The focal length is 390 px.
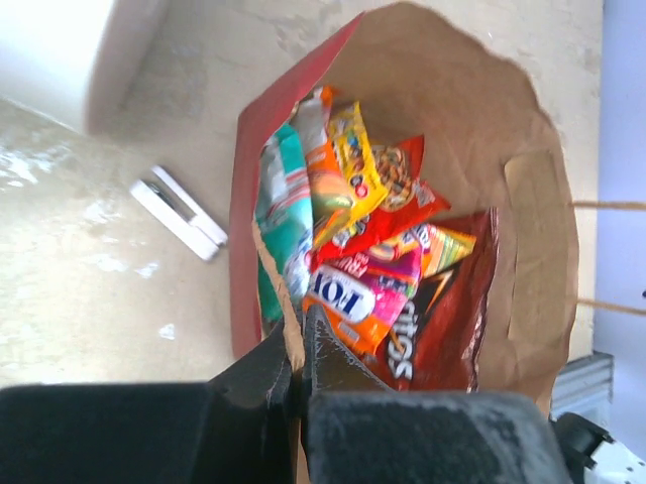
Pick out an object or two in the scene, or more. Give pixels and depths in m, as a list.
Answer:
- snacks (363, 252): 0.338 m

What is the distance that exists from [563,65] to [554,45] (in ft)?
0.124

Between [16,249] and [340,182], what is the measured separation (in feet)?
0.995

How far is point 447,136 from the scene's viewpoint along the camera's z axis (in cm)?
32.6

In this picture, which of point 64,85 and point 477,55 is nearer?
point 64,85

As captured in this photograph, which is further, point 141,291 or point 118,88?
point 141,291

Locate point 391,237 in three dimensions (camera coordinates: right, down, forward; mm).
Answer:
(54, -7, 338)

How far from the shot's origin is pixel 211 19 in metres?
0.414

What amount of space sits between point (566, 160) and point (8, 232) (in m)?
0.801

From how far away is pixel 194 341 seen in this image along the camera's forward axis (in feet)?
1.415

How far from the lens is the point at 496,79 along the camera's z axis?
27.1 cm

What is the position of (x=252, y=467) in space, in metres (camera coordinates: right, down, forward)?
(-0.010, 0.031, 0.054)

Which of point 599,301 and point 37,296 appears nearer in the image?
point 37,296

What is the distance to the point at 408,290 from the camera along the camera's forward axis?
33.3 cm

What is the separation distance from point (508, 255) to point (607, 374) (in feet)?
2.224

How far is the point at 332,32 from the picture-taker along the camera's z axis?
1.560 feet

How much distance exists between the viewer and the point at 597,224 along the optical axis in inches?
29.81

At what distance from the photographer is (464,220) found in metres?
0.340
